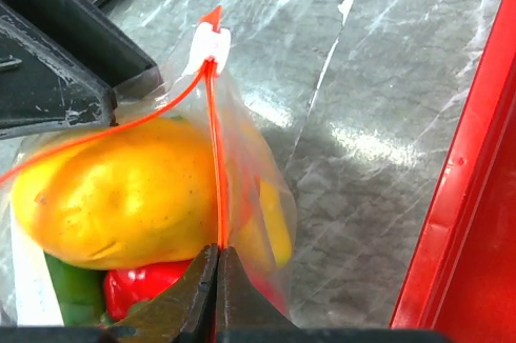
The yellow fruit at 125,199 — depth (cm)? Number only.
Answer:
15.1
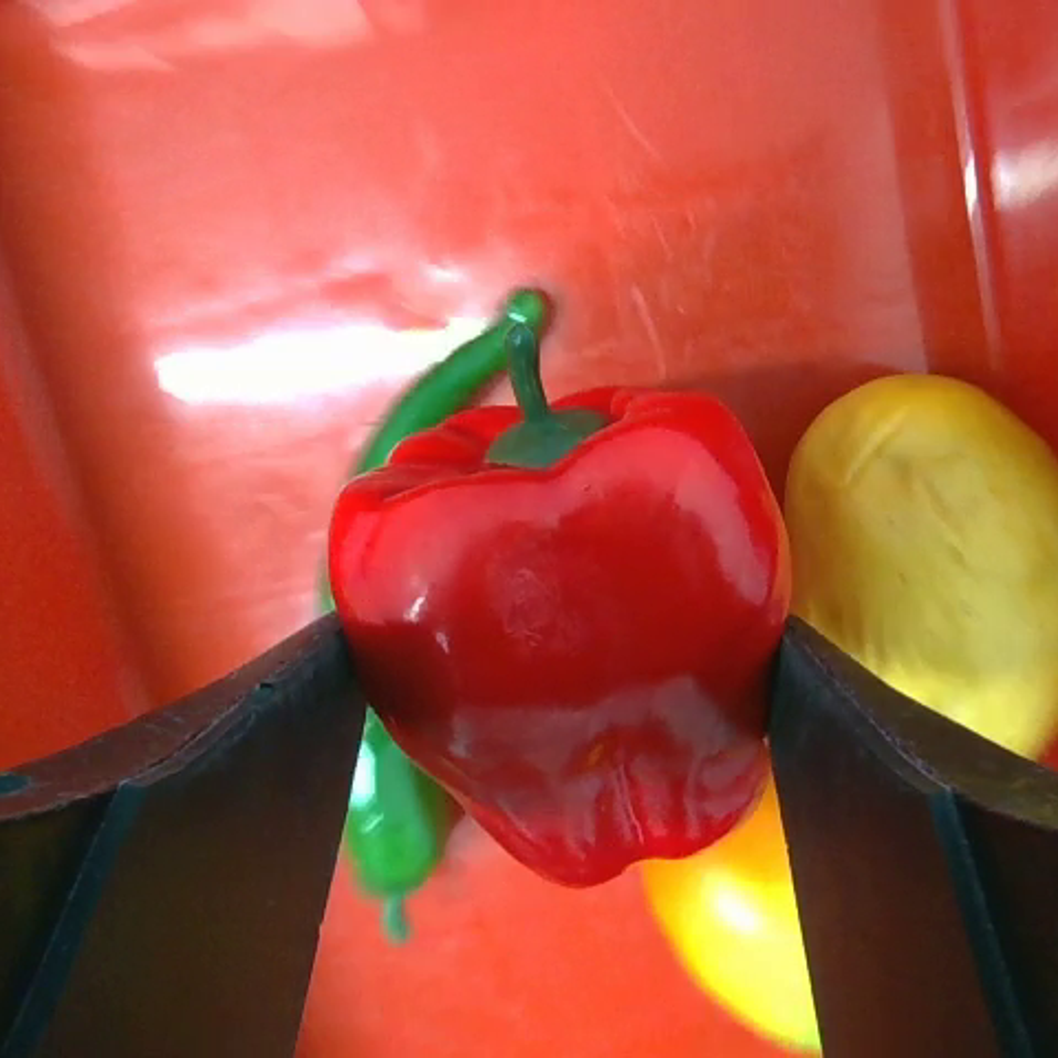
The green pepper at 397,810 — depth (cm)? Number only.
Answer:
22.3
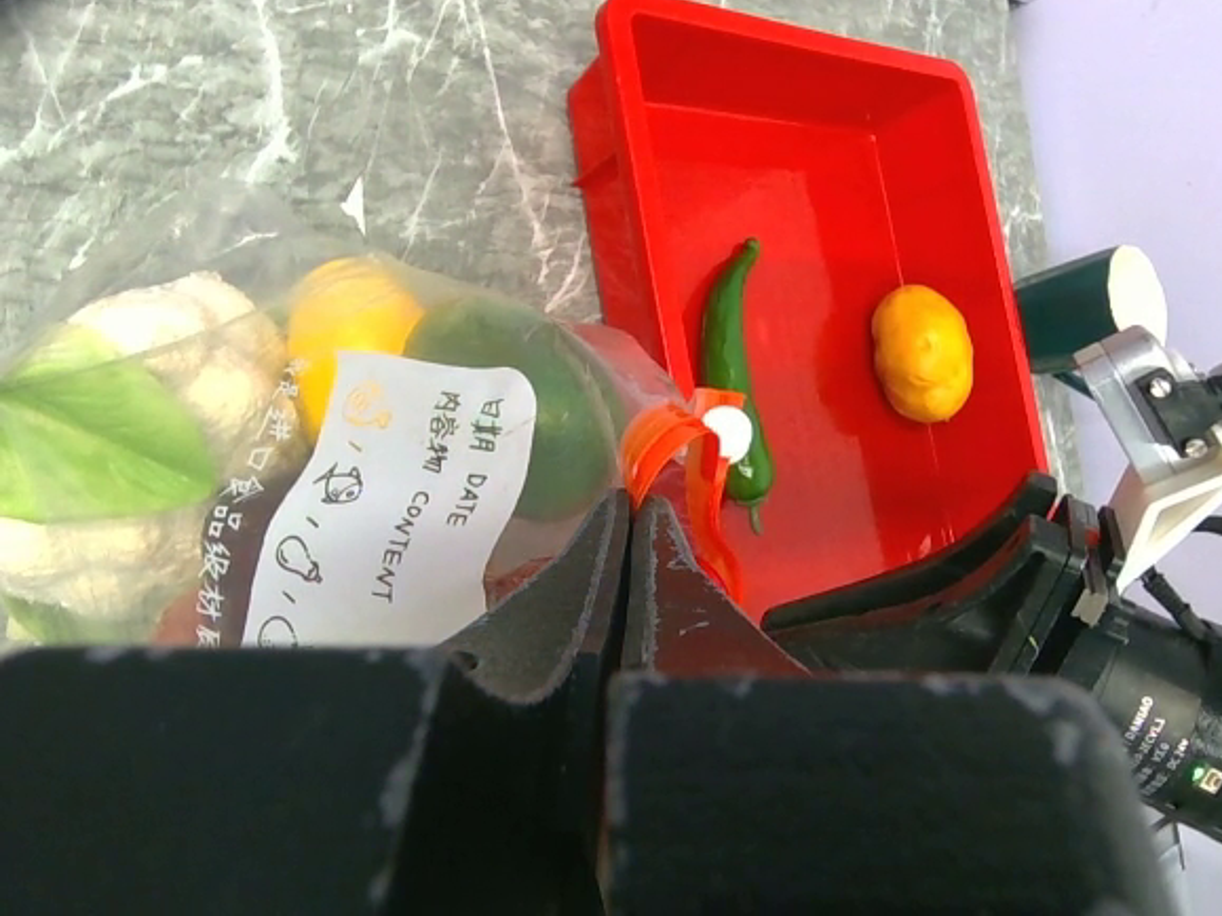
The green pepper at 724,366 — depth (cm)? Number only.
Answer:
45.7
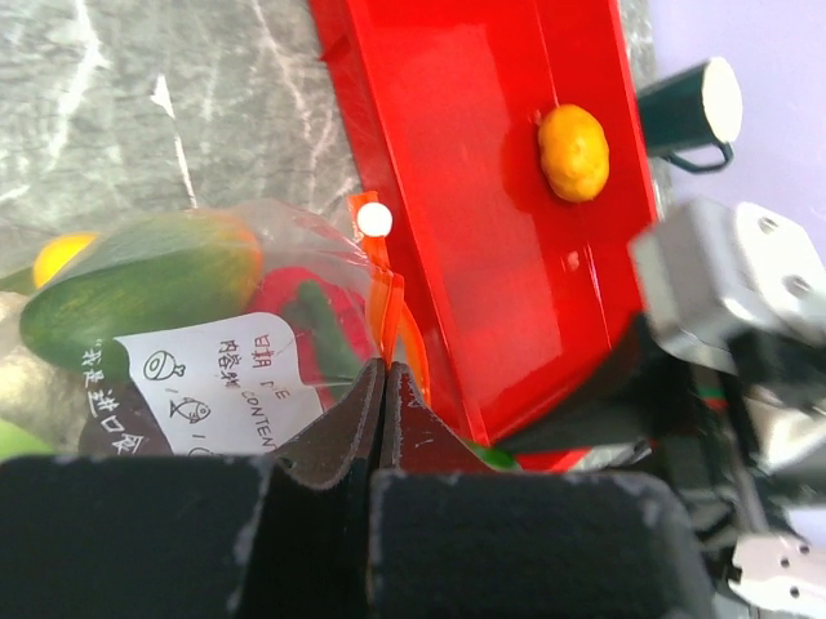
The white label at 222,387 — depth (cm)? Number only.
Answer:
18.4
